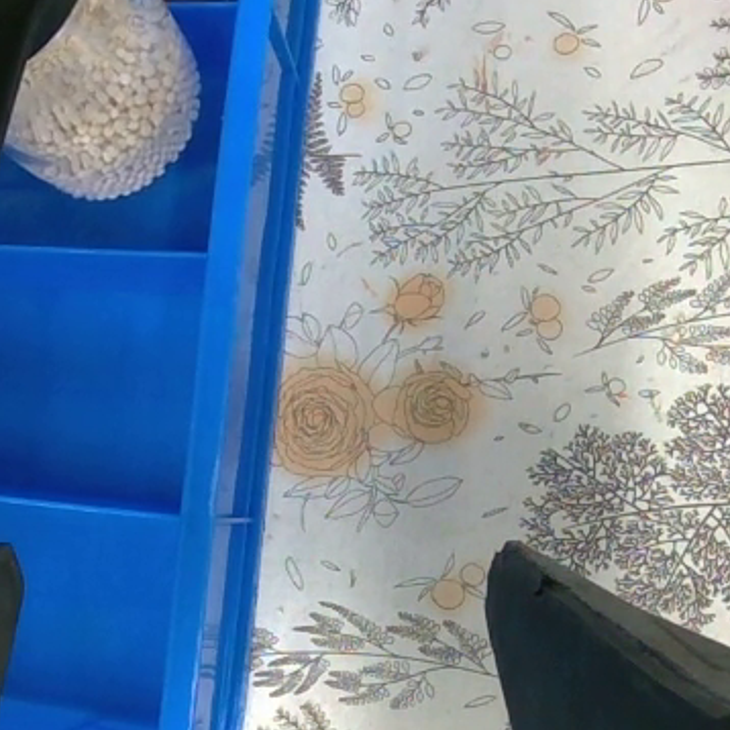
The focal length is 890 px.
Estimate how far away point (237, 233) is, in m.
0.25
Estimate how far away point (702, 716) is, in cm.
7.7
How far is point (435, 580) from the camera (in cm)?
31.3
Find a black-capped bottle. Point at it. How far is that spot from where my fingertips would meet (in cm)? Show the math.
Where the fingertips would meet: pixel (248, 559), depth: about 14.9 cm
Black-capped bottle: pixel (107, 84), depth: about 22.7 cm
Ahead = object depth - fingertip depth = 22.7 - 14.9 = 7.8 cm
Right of the fingertips: about -3.7 cm
Down from the fingertips: about -11.3 cm
Distance = sqrt(ahead^2 + right^2 + down^2) = sqrt(7.8^2 + (-3.7)^2 + (-11.3)^2) = 14.2 cm
